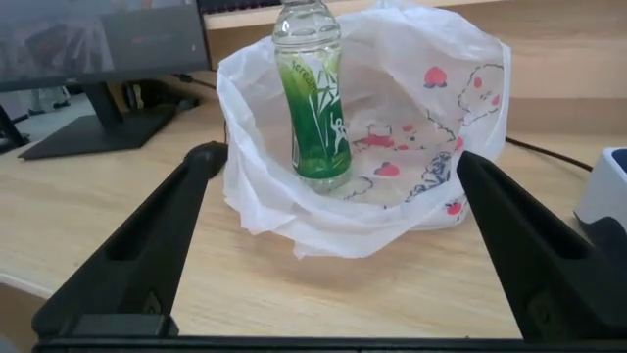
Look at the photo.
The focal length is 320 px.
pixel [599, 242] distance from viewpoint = 24.8 cm
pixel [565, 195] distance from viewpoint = 30.9 cm
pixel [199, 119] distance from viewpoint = 62.6 cm
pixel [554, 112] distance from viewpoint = 46.2 cm
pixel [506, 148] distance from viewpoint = 39.9 cm
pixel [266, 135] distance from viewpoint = 37.0 cm
